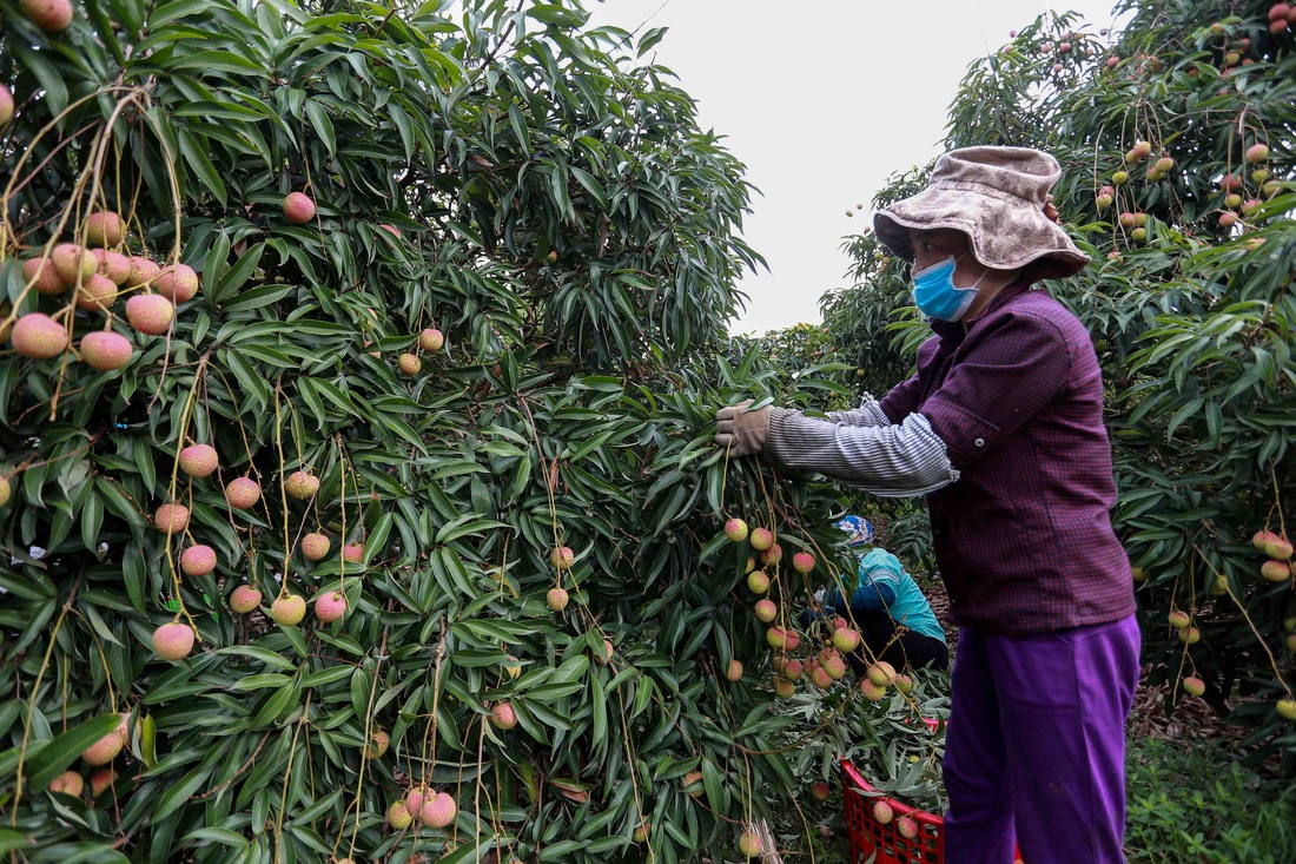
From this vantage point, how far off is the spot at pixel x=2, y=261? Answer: 0.85 m
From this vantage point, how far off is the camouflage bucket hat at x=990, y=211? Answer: 1.35 m
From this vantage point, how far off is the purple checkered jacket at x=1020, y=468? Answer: 1.29 m
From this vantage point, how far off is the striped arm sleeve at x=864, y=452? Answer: 1.26 m
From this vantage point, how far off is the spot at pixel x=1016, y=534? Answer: 1.29 m
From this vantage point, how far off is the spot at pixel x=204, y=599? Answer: 1.12 m
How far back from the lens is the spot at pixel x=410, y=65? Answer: 1.27 m
